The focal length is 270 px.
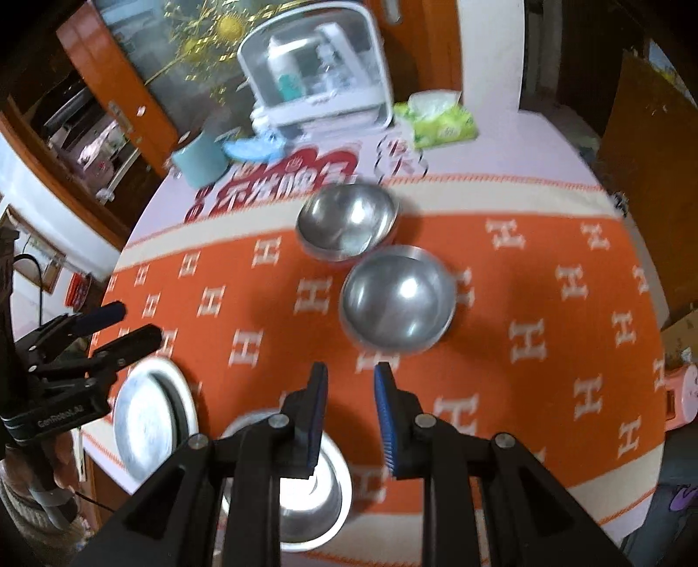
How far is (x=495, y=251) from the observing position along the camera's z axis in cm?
30.9

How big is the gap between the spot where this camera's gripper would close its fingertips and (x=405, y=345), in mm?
122

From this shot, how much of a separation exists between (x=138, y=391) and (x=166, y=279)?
0.223m

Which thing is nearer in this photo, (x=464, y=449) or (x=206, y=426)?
(x=464, y=449)

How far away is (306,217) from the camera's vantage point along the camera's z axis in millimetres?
322

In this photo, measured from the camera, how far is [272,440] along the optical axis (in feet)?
0.227

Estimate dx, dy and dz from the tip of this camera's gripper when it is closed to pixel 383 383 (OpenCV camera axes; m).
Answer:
(0.012, -0.003, -0.025)

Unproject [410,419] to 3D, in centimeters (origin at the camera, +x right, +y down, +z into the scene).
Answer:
(2.0, 4.0, 8.2)

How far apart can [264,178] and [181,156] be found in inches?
8.63

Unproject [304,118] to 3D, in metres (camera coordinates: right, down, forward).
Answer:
(-0.091, -0.359, 0.432)

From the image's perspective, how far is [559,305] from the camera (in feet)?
0.846

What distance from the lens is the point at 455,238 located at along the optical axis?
0.330 meters

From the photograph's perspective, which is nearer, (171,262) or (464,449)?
(464,449)

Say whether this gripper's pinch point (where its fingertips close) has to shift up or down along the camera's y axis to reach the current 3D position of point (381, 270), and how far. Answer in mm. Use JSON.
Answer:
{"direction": "up", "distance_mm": 67}

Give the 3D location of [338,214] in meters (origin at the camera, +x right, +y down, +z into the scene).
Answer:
(-0.015, -0.110, 0.330)

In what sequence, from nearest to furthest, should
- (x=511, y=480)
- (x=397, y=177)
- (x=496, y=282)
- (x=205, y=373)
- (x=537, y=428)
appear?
1. (x=511, y=480)
2. (x=537, y=428)
3. (x=496, y=282)
4. (x=205, y=373)
5. (x=397, y=177)

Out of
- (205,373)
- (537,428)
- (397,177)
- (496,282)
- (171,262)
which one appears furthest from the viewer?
(171,262)

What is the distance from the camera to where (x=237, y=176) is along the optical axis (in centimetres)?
52.4

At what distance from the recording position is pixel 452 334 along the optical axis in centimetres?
28.0

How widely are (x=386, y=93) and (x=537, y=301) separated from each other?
438 mm

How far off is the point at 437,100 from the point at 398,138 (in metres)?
0.115

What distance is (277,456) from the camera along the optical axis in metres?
0.069

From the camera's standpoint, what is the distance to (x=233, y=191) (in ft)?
1.632

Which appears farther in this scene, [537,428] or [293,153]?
[293,153]

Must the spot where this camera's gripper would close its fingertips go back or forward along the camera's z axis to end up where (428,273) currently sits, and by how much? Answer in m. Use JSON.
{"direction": "forward", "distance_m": 0.131}

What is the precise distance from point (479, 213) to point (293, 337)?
30.8 cm

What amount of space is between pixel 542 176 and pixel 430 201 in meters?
0.232
